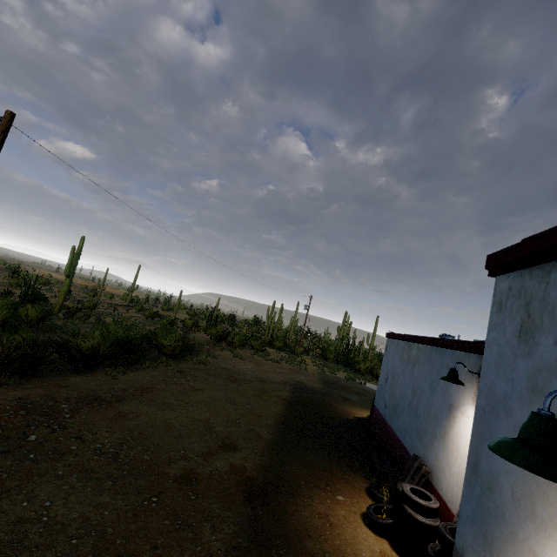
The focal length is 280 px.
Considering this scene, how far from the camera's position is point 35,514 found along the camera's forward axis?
4145mm

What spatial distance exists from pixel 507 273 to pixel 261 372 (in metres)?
18.2

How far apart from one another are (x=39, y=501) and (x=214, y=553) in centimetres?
286

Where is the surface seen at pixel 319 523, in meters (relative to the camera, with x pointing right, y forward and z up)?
(0.81, 5.45, -4.80)

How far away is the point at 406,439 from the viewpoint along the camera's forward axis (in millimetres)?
8555

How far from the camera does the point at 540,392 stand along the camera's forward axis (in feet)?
7.42

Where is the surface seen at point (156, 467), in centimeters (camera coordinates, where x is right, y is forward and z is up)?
(-260, 592, -403)

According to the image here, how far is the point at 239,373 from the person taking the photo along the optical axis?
1700 centimetres

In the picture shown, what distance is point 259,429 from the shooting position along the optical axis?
9.20 m

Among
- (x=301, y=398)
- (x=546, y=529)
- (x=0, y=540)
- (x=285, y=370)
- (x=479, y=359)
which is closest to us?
(x=546, y=529)

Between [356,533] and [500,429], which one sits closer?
[500,429]

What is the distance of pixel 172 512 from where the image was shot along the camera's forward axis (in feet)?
15.9

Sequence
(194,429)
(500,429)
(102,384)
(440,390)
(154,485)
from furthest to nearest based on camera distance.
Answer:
(102,384) > (194,429) > (440,390) > (154,485) > (500,429)

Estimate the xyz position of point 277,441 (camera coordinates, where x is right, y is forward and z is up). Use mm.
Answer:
(-40, 8578, -5026)

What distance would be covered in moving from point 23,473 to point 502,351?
7530 mm

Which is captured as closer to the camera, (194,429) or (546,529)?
(546,529)

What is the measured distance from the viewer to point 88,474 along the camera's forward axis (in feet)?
17.1

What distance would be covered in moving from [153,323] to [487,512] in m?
38.8

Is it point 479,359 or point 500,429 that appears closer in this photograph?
point 500,429

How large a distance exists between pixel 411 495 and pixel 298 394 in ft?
30.8

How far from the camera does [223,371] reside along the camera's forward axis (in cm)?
1697

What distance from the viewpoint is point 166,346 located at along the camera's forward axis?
16672 mm

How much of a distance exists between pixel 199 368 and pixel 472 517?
15374mm
